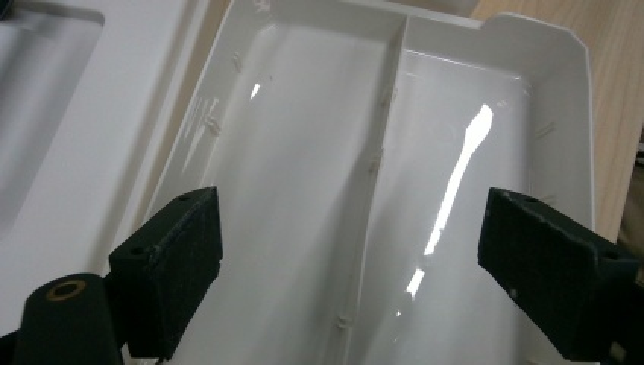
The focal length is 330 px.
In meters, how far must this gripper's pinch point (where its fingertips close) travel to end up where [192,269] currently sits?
0.055

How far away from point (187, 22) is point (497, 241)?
0.168 meters

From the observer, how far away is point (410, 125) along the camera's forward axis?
0.585 ft

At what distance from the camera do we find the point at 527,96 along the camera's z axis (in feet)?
0.614

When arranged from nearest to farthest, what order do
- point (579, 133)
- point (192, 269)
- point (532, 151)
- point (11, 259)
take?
point (192, 269) < point (11, 259) < point (579, 133) < point (532, 151)

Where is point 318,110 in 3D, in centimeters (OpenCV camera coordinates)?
(-0.2, -3.9, 17.8)

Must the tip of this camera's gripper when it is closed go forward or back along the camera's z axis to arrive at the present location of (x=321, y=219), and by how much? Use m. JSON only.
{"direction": "forward", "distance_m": 0.048}

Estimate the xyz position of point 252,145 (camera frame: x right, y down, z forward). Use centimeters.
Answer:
(-3.6, -1.9, 17.1)

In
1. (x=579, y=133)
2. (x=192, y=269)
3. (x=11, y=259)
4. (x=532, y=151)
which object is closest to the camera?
(x=192, y=269)

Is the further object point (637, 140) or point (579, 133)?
point (637, 140)

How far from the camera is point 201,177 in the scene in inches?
6.45

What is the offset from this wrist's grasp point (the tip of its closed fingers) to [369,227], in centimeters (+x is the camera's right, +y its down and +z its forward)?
(1.4, 1.4, 4.8)

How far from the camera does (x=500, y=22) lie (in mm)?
166

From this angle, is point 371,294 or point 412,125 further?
point 412,125

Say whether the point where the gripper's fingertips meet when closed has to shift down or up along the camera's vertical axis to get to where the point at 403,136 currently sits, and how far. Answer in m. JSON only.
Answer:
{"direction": "up", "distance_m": 0.032}

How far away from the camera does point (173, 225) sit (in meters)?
0.073

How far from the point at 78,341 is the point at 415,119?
167 millimetres

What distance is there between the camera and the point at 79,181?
0.431ft

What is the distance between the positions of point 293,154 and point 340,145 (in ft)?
0.082

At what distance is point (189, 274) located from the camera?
0.078 meters

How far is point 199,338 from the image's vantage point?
14.4 centimetres

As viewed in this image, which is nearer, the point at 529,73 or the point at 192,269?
the point at 192,269

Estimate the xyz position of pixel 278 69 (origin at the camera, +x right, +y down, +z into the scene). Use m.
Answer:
(-0.024, -0.063, 0.184)

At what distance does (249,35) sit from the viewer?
18.9cm

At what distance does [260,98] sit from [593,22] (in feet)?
0.693

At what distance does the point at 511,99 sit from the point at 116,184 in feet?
0.668

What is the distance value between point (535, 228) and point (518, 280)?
0.59 inches
